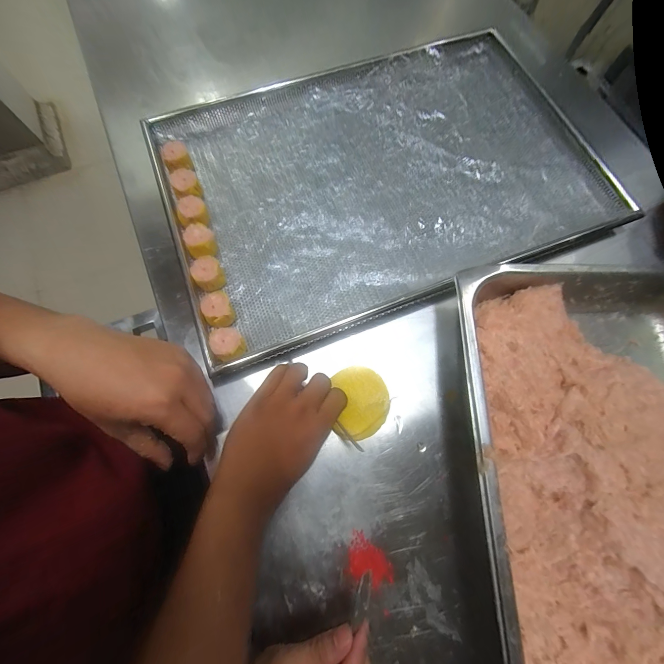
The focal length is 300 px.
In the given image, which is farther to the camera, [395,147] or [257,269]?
[395,147]

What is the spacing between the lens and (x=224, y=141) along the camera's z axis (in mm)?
465

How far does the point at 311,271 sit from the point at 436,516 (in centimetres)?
32.7

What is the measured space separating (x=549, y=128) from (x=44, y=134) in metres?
1.917

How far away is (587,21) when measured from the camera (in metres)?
1.342

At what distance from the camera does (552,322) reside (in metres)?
0.337

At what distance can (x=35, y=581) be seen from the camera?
17.4 cm

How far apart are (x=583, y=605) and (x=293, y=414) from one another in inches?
12.35

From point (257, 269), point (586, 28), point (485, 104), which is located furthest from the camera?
point (586, 28)

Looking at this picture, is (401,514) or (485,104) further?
(485,104)

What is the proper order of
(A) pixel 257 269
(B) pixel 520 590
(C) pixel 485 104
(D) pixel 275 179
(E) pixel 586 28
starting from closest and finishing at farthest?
(B) pixel 520 590 < (A) pixel 257 269 < (D) pixel 275 179 < (C) pixel 485 104 < (E) pixel 586 28

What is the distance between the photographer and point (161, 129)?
458 millimetres

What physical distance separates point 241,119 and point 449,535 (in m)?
0.637

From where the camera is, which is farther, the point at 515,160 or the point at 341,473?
the point at 515,160

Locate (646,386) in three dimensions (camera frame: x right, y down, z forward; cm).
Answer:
(32.1, 5.6, 30.6)

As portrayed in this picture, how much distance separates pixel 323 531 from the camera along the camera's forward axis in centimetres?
32.4

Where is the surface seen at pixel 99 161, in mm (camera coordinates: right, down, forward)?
(-1124, -827, 1449)

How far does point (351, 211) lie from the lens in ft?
1.417

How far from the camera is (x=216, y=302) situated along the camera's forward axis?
358 mm

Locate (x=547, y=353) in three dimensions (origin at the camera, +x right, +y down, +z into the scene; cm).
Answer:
(23.4, 2.3, 32.5)

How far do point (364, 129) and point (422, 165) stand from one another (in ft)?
0.359

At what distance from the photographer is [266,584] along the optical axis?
0.304 meters

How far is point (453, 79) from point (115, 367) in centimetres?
65.2
